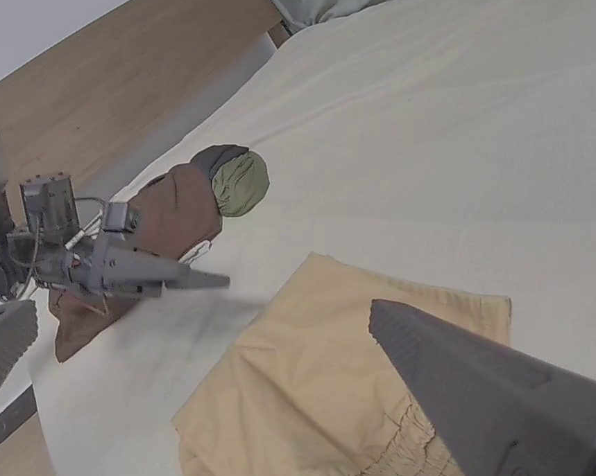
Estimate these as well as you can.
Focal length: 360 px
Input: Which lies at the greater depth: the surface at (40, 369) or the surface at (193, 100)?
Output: the surface at (193, 100)
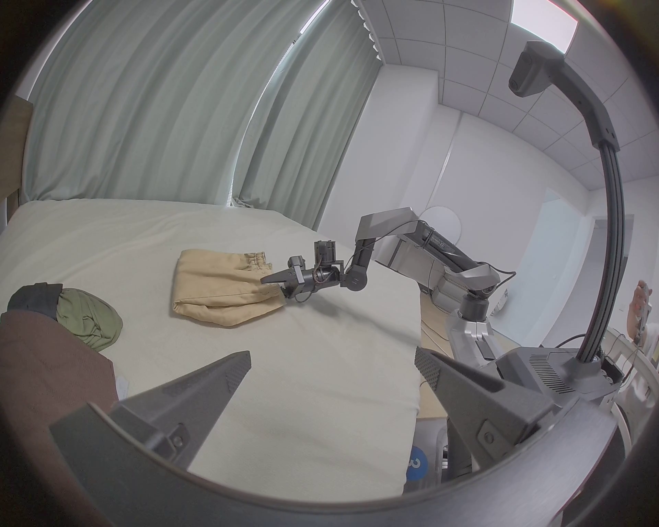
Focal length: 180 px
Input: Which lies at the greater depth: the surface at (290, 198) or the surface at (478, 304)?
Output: the surface at (290, 198)
